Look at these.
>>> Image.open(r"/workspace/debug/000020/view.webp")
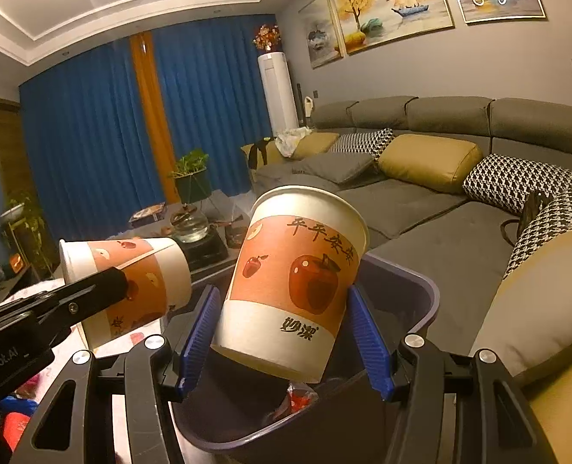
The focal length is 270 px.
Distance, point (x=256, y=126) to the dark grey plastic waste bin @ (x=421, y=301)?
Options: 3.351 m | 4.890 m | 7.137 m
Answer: 3.351 m
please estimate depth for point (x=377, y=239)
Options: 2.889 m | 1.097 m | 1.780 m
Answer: 1.097 m
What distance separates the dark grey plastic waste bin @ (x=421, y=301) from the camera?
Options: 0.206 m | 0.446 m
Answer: 0.206 m
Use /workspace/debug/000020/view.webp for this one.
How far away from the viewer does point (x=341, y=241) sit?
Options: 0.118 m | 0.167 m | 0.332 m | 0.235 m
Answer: 0.118 m
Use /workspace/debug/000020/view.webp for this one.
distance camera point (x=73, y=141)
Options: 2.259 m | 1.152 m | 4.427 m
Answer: 2.259 m
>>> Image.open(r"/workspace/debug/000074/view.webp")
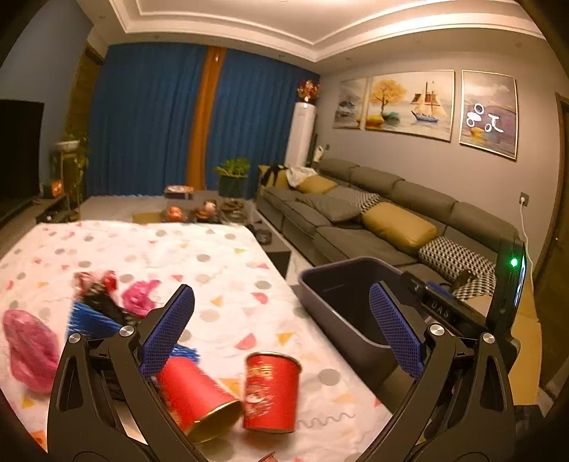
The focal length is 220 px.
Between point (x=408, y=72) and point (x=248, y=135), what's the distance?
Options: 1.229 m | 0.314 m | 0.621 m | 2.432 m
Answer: 2.432 m
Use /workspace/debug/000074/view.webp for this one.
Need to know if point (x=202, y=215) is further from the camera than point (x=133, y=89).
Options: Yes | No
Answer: No
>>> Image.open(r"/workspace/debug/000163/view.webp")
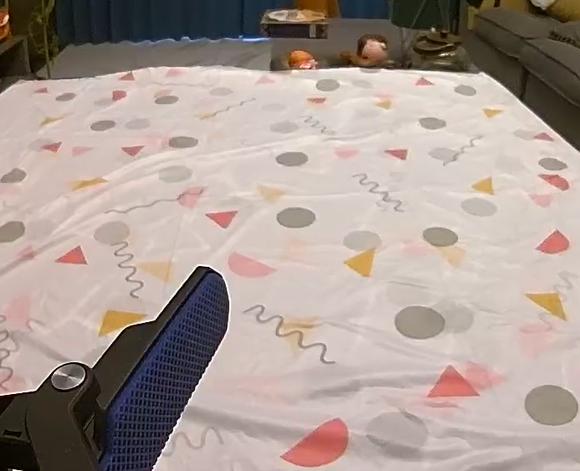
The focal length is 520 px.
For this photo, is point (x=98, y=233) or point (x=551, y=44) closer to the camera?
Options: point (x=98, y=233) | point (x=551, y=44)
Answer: point (x=98, y=233)
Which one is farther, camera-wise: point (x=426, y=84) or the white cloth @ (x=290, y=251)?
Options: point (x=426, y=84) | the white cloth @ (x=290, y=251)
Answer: point (x=426, y=84)
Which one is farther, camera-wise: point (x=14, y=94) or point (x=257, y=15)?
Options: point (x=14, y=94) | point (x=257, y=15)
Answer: point (x=257, y=15)
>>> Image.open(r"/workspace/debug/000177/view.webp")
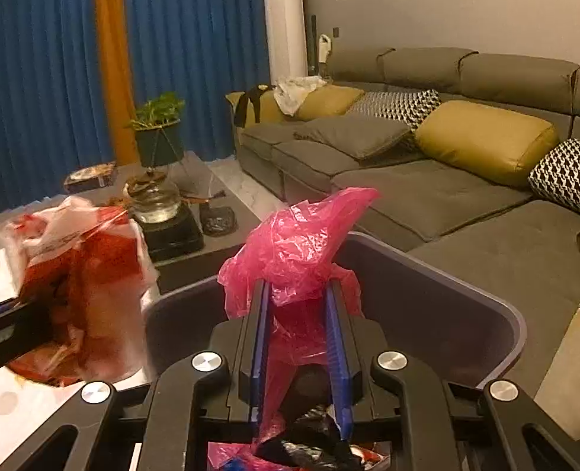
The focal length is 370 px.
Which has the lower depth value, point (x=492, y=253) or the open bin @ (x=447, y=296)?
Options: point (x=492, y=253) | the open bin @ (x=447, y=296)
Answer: the open bin @ (x=447, y=296)
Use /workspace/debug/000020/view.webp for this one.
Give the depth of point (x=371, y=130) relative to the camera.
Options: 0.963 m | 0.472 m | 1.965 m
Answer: 1.965 m
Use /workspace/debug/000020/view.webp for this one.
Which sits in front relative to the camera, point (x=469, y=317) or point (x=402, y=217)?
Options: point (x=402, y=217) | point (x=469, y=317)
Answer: point (x=469, y=317)
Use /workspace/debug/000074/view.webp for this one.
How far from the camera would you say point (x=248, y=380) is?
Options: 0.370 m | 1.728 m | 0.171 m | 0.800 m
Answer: 0.171 m
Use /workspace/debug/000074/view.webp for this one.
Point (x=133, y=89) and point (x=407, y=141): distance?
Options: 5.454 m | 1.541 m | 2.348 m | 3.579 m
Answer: 3.579 m
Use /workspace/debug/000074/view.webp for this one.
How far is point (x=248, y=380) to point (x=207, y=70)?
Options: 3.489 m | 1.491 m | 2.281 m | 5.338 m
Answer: 3.489 m
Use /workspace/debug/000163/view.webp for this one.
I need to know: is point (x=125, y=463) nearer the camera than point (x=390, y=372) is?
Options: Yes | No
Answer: Yes
